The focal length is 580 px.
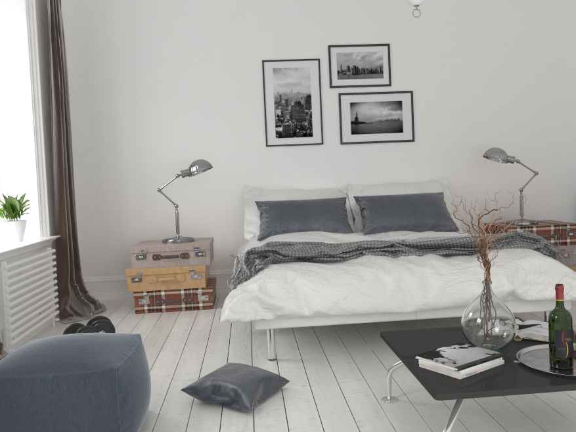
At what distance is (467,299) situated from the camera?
326cm

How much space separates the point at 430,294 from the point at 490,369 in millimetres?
1142

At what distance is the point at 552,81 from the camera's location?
5.66 m

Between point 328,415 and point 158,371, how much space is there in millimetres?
1161

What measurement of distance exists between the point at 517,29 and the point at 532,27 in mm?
146

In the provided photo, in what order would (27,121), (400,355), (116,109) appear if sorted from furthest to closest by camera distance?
(116,109), (27,121), (400,355)

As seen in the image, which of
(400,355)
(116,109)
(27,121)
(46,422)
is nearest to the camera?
(46,422)

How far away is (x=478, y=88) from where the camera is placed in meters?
5.61

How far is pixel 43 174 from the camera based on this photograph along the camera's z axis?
4626 mm

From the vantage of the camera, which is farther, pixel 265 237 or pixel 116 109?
pixel 116 109

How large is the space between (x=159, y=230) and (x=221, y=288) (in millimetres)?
799

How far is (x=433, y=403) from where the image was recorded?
2.65 meters

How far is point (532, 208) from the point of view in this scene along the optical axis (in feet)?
18.8

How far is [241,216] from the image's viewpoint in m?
5.53

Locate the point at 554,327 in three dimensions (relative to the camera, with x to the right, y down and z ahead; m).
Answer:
(0.96, 0.40, 2.10)

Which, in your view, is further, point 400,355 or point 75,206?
point 75,206

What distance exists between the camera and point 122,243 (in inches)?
215

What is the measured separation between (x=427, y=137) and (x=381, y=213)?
1.12m

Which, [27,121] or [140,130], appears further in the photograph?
[140,130]

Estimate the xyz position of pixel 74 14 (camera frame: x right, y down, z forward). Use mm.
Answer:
(-1952, -1848, 5312)

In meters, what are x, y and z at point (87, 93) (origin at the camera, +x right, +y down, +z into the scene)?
(-1.85, -1.13, 5.36)

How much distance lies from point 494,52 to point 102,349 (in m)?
4.76

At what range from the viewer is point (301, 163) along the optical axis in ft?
18.2
